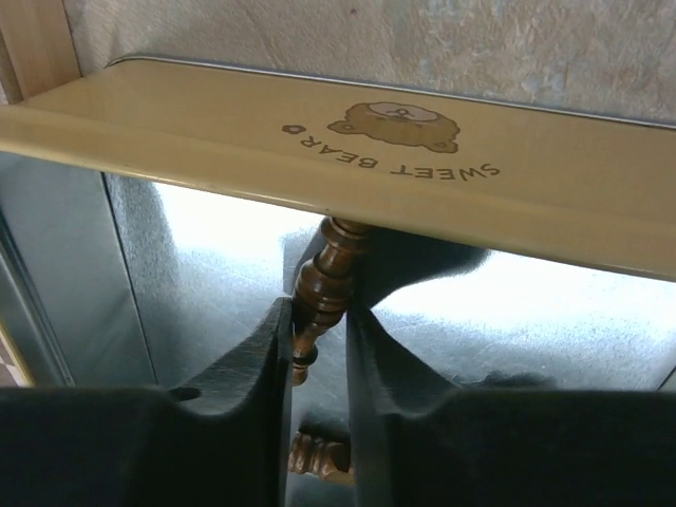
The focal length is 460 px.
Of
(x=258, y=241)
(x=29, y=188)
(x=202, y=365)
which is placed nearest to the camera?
(x=29, y=188)

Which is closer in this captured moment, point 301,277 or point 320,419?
point 301,277

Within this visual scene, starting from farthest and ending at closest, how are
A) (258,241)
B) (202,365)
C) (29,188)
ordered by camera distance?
1. (202,365)
2. (258,241)
3. (29,188)

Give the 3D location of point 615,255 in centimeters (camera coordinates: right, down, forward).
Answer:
(3.9, 0.0, 6.5)

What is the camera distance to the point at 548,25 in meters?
0.099

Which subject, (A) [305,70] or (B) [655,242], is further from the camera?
(A) [305,70]

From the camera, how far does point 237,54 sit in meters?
0.116

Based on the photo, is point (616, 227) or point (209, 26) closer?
point (616, 227)

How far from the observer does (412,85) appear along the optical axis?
0.111 meters

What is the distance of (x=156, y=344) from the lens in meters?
0.187

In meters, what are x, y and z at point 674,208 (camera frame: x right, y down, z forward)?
(0.054, -0.007, 0.075)

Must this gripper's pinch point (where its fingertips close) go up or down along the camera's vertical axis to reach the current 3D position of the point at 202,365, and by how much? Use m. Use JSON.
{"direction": "down", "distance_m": 0.029}

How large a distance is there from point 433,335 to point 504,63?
84 millimetres

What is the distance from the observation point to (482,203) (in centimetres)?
7.2

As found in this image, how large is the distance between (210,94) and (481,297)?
0.094 meters

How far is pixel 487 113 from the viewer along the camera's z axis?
10.2 cm

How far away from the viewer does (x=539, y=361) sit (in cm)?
14.7

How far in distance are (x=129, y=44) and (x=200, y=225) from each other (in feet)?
0.179

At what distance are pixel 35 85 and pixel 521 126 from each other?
0.118m

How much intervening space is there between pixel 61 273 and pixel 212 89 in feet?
0.236

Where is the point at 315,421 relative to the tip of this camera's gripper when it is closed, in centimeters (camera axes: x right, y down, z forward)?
(-0.4, 5.4, 4.4)

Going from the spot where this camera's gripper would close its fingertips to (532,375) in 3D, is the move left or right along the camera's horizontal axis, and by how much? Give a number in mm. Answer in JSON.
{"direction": "right", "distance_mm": 69}

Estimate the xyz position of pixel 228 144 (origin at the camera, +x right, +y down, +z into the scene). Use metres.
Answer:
(-0.019, -0.019, 0.081)

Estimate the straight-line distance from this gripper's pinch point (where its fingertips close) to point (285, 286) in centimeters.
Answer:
1.4

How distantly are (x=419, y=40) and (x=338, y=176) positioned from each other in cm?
5.1

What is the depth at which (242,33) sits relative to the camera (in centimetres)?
11.3

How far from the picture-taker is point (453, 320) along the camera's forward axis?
14.6 centimetres
